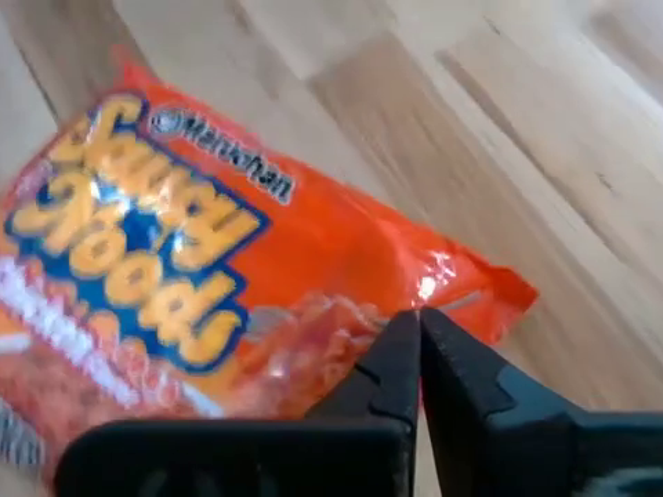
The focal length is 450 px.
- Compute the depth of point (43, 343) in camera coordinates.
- It's roughly 11.9 centimeters from the lens.
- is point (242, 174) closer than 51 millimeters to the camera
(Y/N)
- N.
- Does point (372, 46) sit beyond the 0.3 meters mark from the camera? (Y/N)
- N.
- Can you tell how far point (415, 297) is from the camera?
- 11.3 centimeters, roughly.
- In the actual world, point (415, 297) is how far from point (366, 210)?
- About 2.6 centimeters apart.
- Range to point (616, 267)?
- That's 12.9 centimeters.
